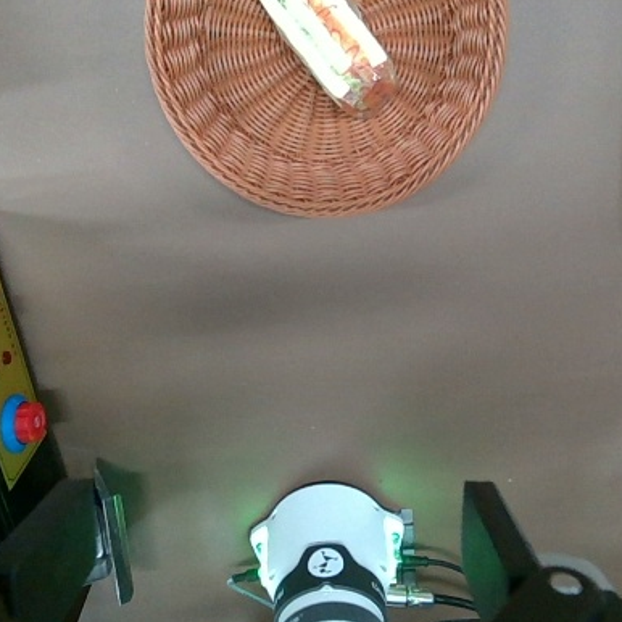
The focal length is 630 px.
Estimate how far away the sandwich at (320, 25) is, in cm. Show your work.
Physical size: about 5.3 cm
Edges: (292, 47), (350, 3)
Size in the image = sqrt((350 - 292)^2 + (47 - 3)^2) = 73 px
Distance = focal length * physical size / size in the image = 630 * 5.3 / 73 = 45.7 cm
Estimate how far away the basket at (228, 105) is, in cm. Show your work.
Physical size: about 29.3 cm
Edges: (145, 56), (505, 56)
Size in the image = 505 - 145 = 360 px
Distance = focal length * physical size / size in the image = 630 * 29.3 / 360 = 51.3 cm
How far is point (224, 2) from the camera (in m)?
0.531
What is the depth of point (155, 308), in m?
0.656
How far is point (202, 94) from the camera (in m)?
0.550
